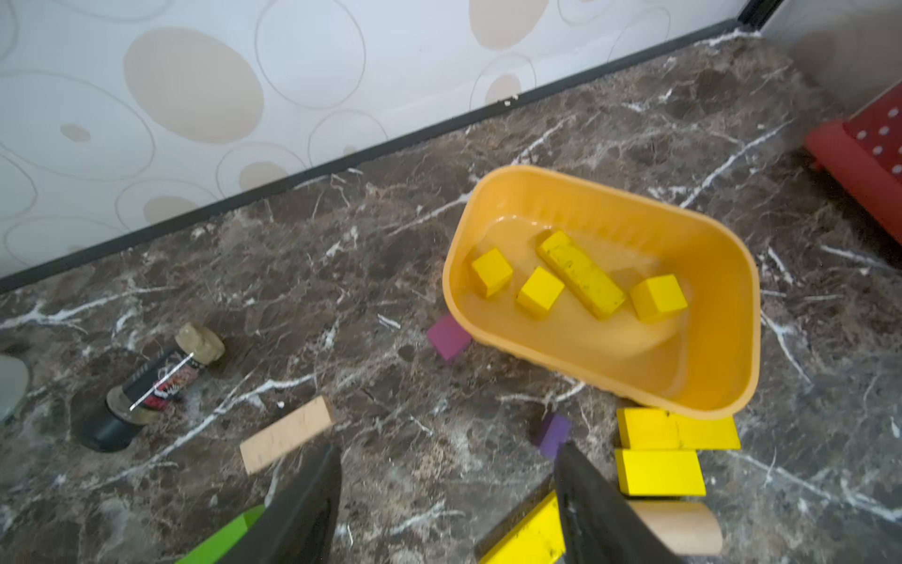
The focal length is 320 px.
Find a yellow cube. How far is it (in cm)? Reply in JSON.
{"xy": [659, 300], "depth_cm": 28.3}
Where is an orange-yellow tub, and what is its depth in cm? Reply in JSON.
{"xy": [681, 363], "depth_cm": 29.1}
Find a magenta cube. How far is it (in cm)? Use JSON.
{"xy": [449, 337], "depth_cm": 27.9}
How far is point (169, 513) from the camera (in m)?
0.26
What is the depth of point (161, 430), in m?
0.28
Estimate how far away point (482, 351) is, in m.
0.30
